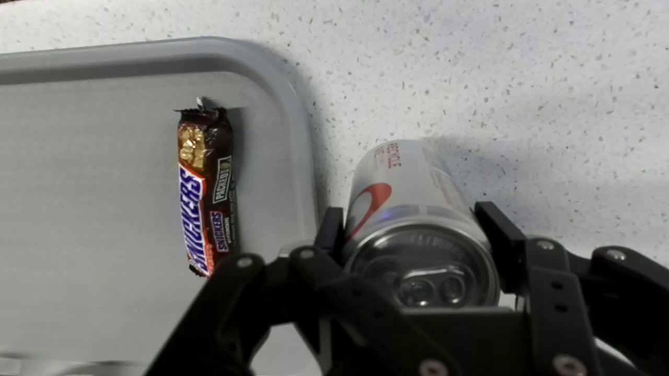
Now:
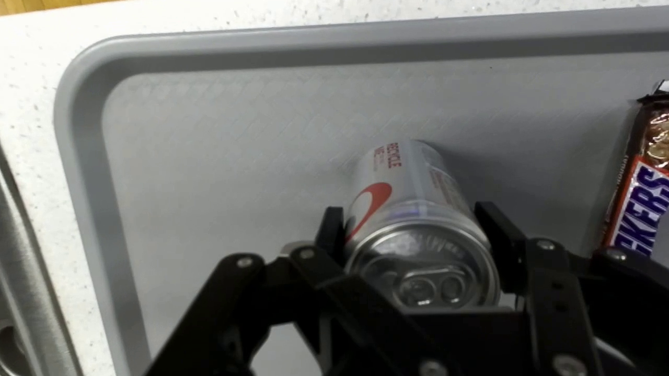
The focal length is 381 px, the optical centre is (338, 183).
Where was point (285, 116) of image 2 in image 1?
out of view
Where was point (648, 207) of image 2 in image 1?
[189, 197]
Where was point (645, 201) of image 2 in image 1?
[186, 193]
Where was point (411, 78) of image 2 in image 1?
[29, 96]
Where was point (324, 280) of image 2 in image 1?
on the gripper
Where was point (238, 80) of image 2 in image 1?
out of view
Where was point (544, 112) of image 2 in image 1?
[131, 121]
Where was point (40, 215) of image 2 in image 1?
out of view
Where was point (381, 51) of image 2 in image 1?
out of view
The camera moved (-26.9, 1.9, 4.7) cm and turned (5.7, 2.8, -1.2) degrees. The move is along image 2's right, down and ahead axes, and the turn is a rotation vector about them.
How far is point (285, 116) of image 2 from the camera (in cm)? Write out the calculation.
In image 1: out of view, so can't triangulate
Depth ≈ 22.9 cm
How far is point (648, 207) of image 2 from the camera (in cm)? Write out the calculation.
In image 1: (189, 197)
Lens distortion: small
Without the rotation = (189, 197) rotated by (-5.7, -2.8, 1.2) degrees = (165, 232)
Disparity in x = 165 − 648 = -483 px
Pixels from centre = 165 − 338 = -173 px
Depth = (focal length × move right − pixels from centre × move ahead) / disparity = (381 × (-26.9) − (-173) × 4.7) / (-483) = (-10248.9 − (-813.1)) / (-483) = -9435.8 / (-483) = 19.5 cm
